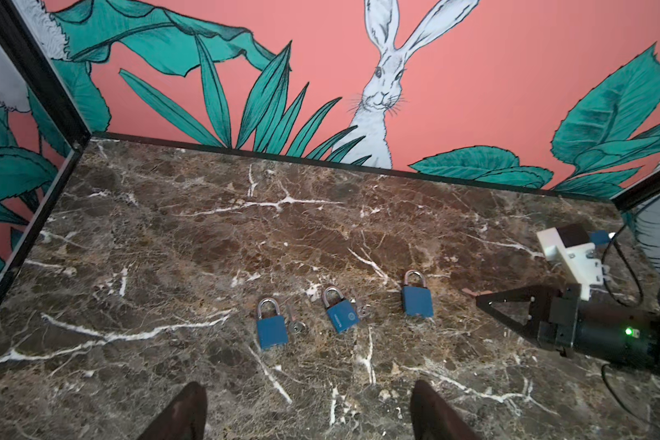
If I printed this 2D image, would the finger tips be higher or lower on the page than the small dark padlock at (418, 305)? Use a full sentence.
The finger tips are lower in the 2D image.
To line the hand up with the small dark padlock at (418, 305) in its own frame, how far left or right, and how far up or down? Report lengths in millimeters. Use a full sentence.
The alignment correction needed for the small dark padlock at (418, 305) in the end effector's frame is 173 mm to the right and 186 mm down.
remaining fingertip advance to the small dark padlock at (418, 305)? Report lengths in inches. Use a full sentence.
Along where the gripper points, the separation between its tips and the small dark padlock at (418, 305) is 10.6 in.
